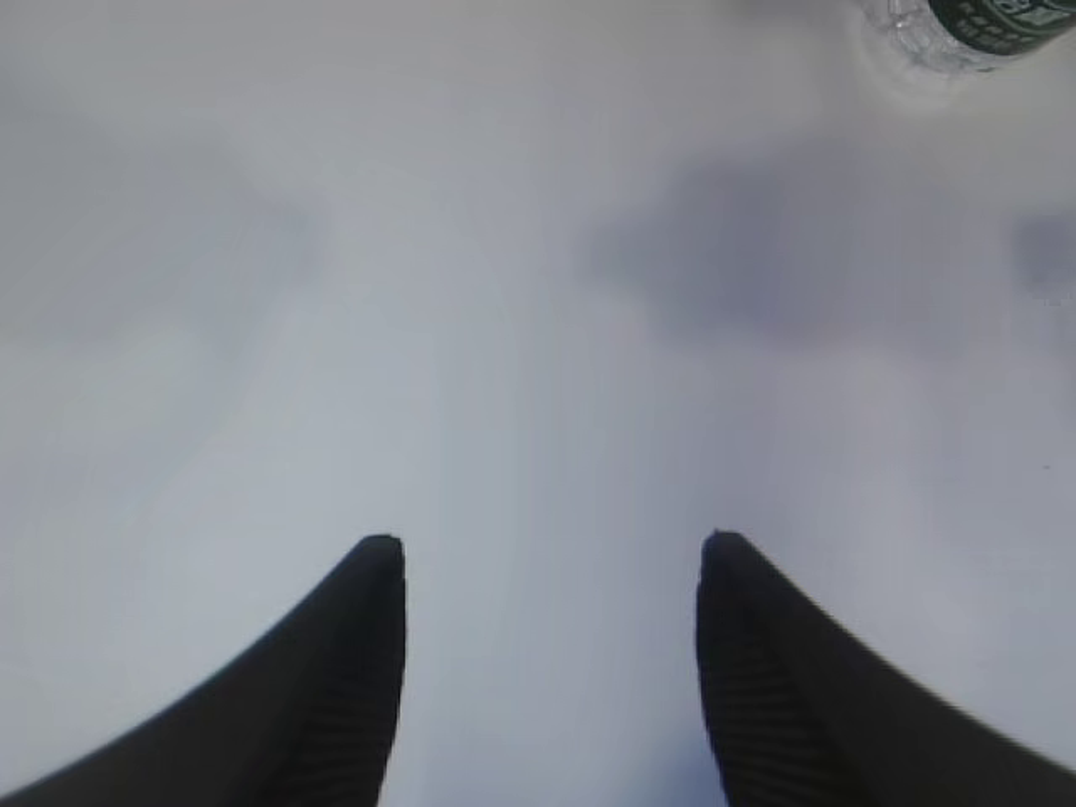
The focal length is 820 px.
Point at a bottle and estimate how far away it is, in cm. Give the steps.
Position in the image: (950, 37)
Edges: (881, 37), (1053, 37)
Span in pixels = 1053 - 881 = 172 px
Physical span ≈ 5.9 cm
Depth = focal length * physical span / span in pixels = 820 * 5.9 / 172 = 28.1 cm
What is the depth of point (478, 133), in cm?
30.2
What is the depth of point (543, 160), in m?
0.303
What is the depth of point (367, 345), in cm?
30.0
